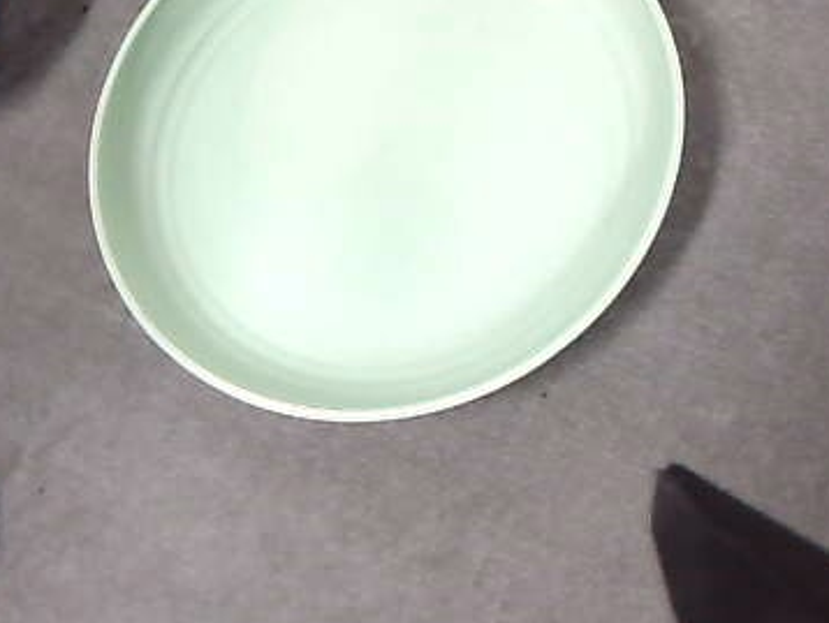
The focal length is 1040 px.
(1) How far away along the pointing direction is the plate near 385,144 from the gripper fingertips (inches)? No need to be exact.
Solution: About 10in
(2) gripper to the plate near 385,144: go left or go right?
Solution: Right
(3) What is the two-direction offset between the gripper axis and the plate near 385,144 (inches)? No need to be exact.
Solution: Right 1in, down 1in
